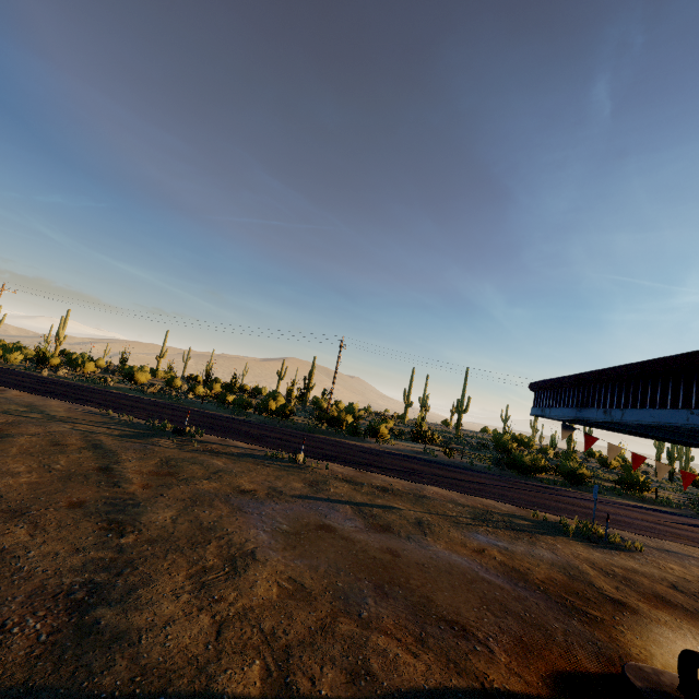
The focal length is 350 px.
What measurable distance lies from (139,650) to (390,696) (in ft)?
10.6

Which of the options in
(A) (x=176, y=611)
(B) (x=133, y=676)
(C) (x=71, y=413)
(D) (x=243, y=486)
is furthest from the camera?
(C) (x=71, y=413)

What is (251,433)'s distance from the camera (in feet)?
70.1

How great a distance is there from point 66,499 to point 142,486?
1.89 meters

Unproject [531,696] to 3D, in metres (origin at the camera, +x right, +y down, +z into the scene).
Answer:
(2.58, 4.92, 4.96)

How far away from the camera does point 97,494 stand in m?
8.93

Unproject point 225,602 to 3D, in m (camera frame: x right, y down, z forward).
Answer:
(-2.00, 4.07, 5.63)

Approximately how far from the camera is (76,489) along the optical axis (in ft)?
29.4

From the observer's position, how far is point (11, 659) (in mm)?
3947

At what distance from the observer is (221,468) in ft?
42.8

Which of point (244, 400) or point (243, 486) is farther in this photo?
point (244, 400)

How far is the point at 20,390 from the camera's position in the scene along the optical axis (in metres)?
20.9

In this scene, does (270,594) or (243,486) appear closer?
(270,594)

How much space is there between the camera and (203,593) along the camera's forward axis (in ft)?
18.8

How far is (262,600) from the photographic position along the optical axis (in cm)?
589

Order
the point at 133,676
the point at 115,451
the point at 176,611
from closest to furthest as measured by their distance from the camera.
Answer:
the point at 133,676, the point at 176,611, the point at 115,451

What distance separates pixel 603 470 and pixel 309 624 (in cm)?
4899

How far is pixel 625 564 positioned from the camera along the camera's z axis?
1088 cm

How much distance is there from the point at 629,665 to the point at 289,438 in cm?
1826

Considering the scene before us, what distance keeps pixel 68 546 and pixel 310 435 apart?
19.5 metres

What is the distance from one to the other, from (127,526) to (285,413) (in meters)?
22.8

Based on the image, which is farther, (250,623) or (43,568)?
(43,568)

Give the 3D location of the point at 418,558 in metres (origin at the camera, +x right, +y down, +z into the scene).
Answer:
(1.72, 5.18, 8.65)
